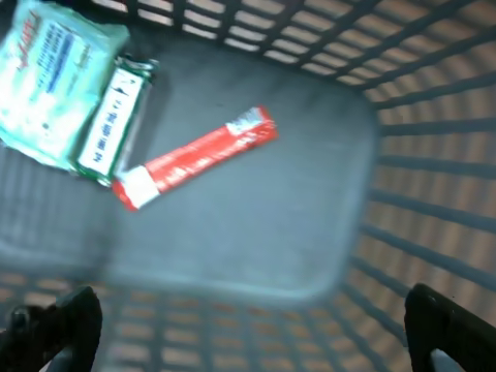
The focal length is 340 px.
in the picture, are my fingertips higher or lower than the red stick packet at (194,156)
Lower.

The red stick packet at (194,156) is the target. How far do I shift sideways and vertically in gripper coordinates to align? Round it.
0.05 meters left, 0.04 meters down.

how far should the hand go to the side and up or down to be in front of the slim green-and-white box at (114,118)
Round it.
0.11 meters left, 0.00 meters up.

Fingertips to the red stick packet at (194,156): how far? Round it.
0.22 meters.

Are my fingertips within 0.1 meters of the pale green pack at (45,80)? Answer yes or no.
No.

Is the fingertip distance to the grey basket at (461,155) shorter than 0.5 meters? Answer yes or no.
Yes.

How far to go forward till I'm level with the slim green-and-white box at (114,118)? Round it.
0.19 meters.

